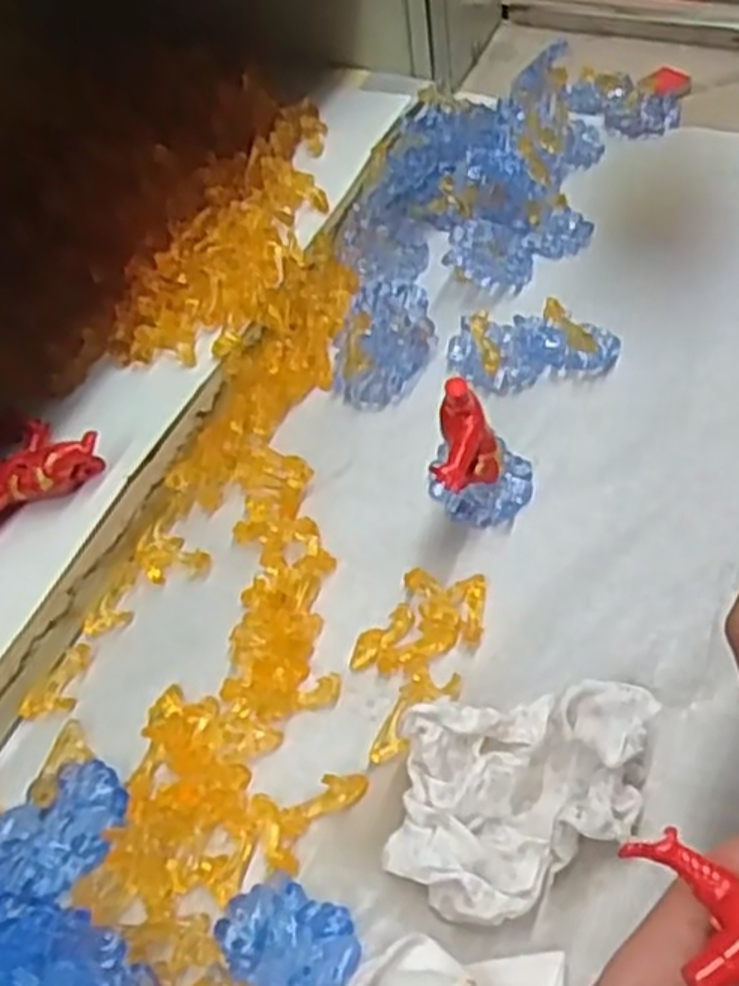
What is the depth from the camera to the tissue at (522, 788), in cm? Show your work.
Edge pixels: (402, 802), (642, 802)
Real size across the view ≈ 5.9 cm
Apparent size = 642 − 402 = 240 px
Focal length ≈ 970 px
Depth = focal length × real size / apparent size = 970 × 5.9 / 240 = 23.8 cm
